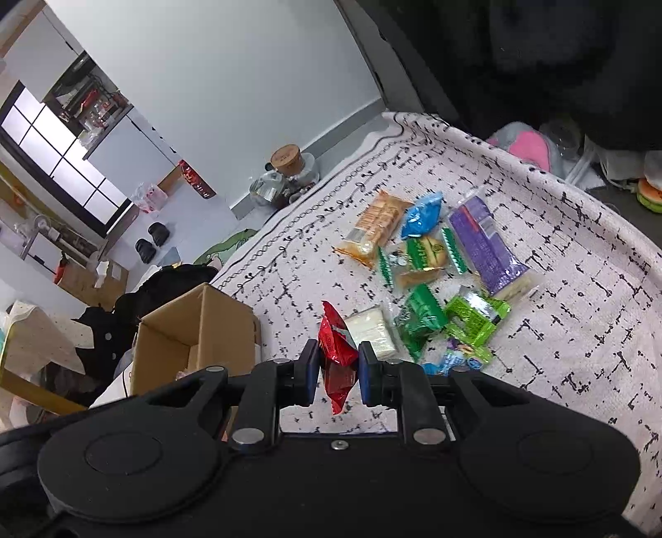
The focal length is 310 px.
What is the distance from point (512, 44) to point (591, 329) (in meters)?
0.277

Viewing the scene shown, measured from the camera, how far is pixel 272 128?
1.240m

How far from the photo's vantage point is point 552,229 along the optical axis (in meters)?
0.258

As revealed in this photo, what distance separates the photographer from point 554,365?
0.672 ft

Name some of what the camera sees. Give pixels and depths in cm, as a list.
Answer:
- red packet (337, 356): 12.6 cm

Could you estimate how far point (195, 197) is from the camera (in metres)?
1.806

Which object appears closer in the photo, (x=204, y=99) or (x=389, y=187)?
(x=389, y=187)

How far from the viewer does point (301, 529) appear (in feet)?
0.111

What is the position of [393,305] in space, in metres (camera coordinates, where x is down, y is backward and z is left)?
(0.035, -0.316, -0.055)

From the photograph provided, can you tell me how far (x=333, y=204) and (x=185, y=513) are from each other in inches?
16.46

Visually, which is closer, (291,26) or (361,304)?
(361,304)

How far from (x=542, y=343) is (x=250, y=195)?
1231 mm

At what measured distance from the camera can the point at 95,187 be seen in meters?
2.237

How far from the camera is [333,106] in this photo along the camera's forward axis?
1.292m

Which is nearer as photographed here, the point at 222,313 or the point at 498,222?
the point at 498,222

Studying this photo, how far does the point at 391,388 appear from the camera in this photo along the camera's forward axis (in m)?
0.090

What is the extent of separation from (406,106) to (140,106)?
3.775ft

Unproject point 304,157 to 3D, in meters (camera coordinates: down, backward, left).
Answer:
(-0.500, -1.291, 0.159)
